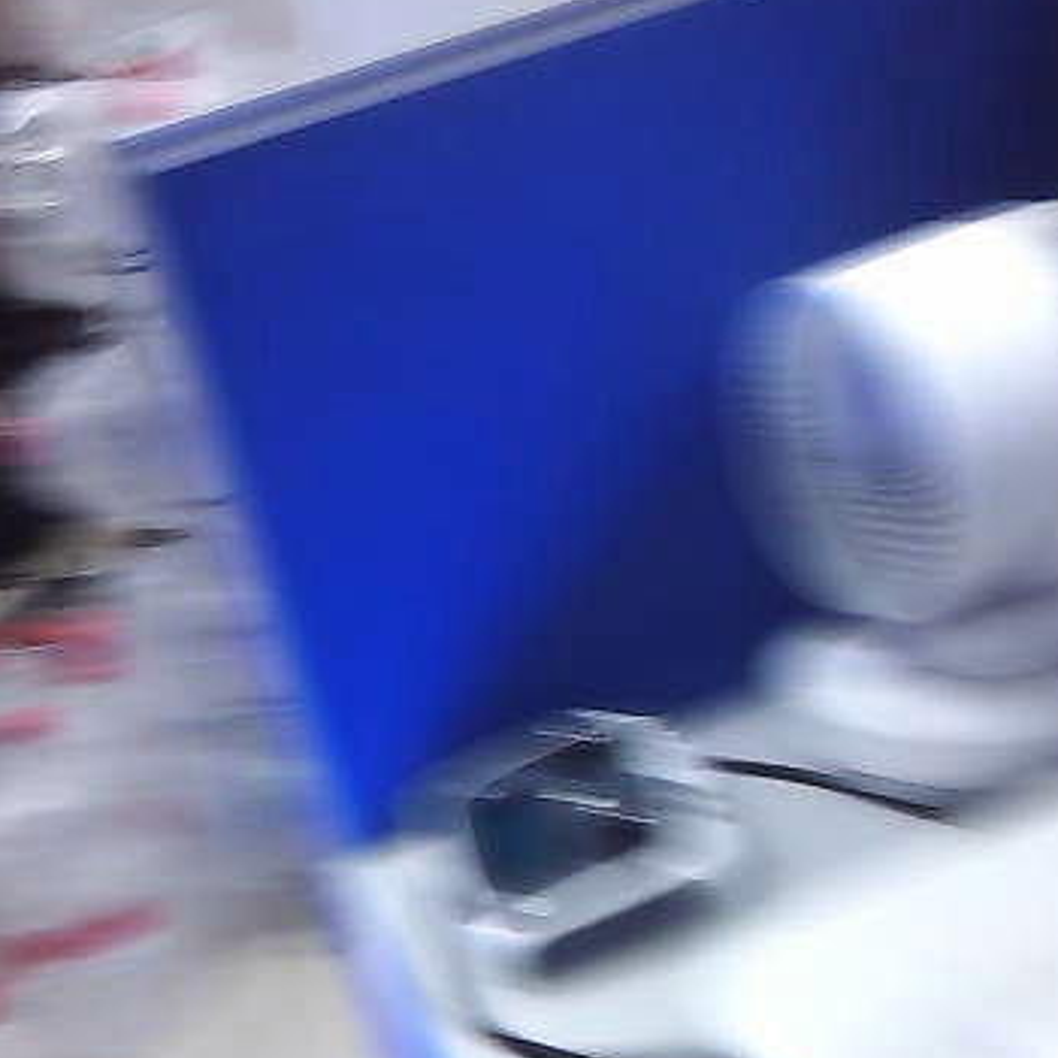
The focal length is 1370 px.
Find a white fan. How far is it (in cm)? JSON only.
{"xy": [993, 412], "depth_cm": 67.3}
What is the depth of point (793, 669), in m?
0.862
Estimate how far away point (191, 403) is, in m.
0.749
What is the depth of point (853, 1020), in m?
0.592
